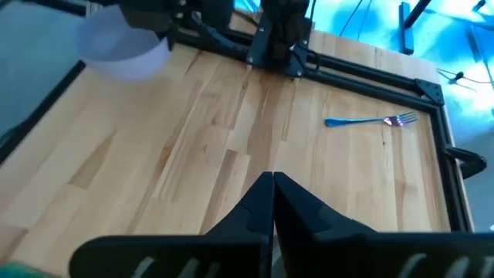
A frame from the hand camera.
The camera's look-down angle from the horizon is 59°.
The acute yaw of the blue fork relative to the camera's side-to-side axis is 10°.
